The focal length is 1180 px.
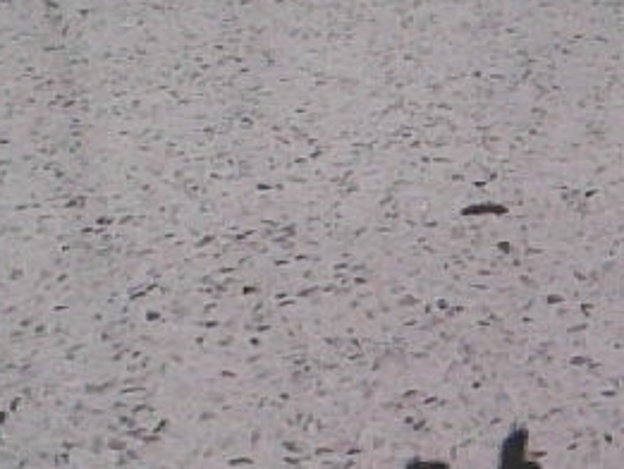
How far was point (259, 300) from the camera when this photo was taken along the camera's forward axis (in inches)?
8.56

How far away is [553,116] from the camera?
0.263 meters

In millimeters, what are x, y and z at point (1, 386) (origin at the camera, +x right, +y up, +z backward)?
(-50, -25, -204)

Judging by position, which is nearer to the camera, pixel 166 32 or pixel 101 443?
pixel 101 443

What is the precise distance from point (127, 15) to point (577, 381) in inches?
7.02

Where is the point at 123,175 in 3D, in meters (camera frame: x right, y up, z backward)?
(-0.039, 0.012, -0.255)

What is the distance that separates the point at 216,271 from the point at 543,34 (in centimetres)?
12.0

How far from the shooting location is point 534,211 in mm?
232

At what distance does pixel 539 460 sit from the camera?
0.179 m

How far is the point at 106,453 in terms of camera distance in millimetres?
189

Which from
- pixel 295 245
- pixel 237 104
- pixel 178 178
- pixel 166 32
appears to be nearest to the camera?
pixel 295 245

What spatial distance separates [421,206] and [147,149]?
65mm

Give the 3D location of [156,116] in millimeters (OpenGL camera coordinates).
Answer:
(-35, 27, -276)

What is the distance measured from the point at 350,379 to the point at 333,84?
103 mm

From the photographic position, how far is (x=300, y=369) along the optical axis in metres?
0.201

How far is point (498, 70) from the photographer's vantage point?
282 mm

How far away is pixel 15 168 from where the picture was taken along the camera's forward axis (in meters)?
0.261

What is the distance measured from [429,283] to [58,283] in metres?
0.068

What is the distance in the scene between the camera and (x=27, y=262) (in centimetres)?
23.3

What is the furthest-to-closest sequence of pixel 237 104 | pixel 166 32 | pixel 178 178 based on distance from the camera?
pixel 166 32
pixel 237 104
pixel 178 178

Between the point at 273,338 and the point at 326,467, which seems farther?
the point at 273,338

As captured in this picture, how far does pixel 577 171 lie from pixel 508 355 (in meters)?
0.060

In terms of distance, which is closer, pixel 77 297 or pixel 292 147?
pixel 77 297
